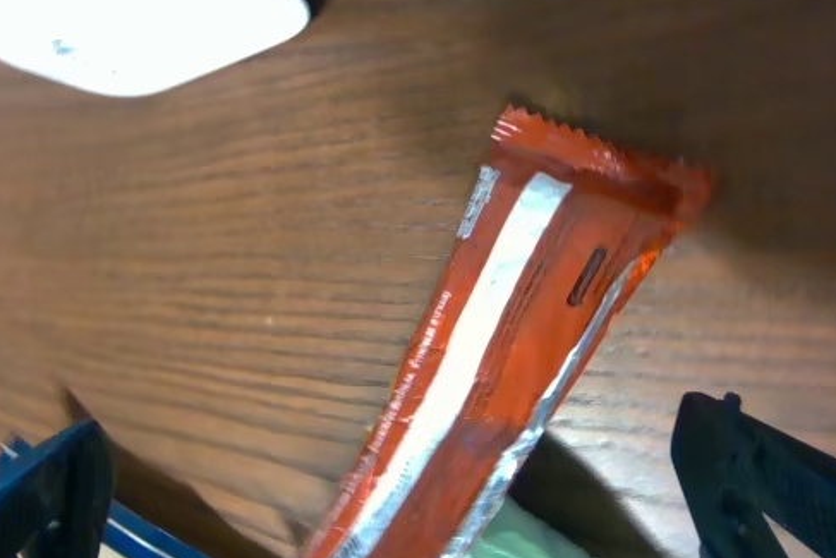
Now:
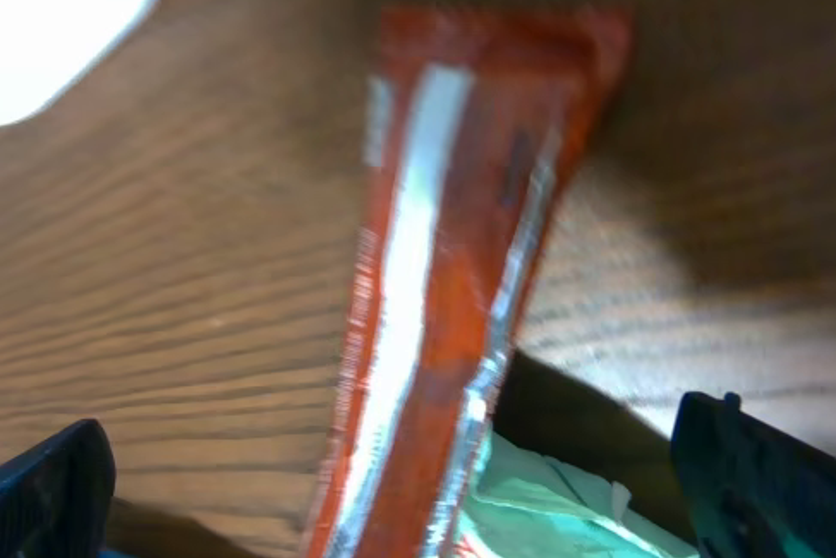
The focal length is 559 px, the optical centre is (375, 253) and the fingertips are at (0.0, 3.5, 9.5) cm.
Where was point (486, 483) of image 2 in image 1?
[490, 531]
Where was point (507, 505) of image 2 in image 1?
[502, 553]
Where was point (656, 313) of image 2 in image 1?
[665, 422]
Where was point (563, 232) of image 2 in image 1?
[607, 333]
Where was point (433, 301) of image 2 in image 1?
[489, 367]
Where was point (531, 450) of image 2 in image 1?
[530, 512]
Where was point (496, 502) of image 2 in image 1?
[495, 549]
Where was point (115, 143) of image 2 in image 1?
[224, 139]
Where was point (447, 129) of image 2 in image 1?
[538, 227]
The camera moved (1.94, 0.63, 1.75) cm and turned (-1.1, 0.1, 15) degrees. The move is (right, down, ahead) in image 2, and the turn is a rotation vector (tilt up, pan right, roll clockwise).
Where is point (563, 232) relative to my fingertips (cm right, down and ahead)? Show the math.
In image 1: (607, 333)
Lens distortion: small
Without the rotation = (607, 333) rotated by (1.1, -0.1, -15) degrees = (617, 260)
Parallax in x = 617 − 563 = 54 px
Pixels from centre = 617 − 375 = 242 px
Depth = (focal length × move right − pixels from centre × move ahead) ÷ parallax = (559 × 1.94 − 242 × 1.75) ÷ 54 = (1084.46 − 423.5) ÷ 54 = 660.96 ÷ 54 = 12.2 cm
Right of the camera = (x − centre x) × depth ÷ focal length = (563 − 375) × 12.2 ÷ 559 = 4.1 cm
Down from the camera = (y − centre y) × depth ÷ focal length = (232 − 253) × 12.2 ÷ 559 = -0.5 cm
From the fingertips = (right, down, depth) − fingertips = (4.1, -0.5, 12.2) − (0.0, 3.5, 9.5) = (4.1, -4.0, 2.7) cm
Would the fingertips close on that exact spot? no
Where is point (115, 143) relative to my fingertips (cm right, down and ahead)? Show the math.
In image 1: (224, 139)
Lens distortion: small
Without the rotation = (224, 139) rotated by (1.1, -0.1, -15) degrees = (197, 171)
Parallax in x = 197 − 115 = 82 px
Pixels from centre = 197 − 375 = -178 px
Depth = (focal length × move right − pixels from centre × move ahead) ÷ parallax = (559 × 1.94 − (-178) × 1.75) ÷ 82 = (1084.46 − (-311.5)) ÷ 82 = 1395.96 ÷ 82 = 17.0 cm
Right of the camera = (x − centre x) × depth ÷ focal length = (115 − 375) × 17.0 ÷ 559 = -7.9 cm
Down from the camera = (y − centre y) × depth ÷ focal length = (143 − 253) × 17.0 ÷ 559 = -3.3 cm
From the fingertips = (right, down, depth) − fingertips = (-7.9, -3.3, 17.0) − (0.0, 3.5, 9.5) = (-7.9, -6.8, 7.5) cm
Would the fingertips close on that exact spot? no
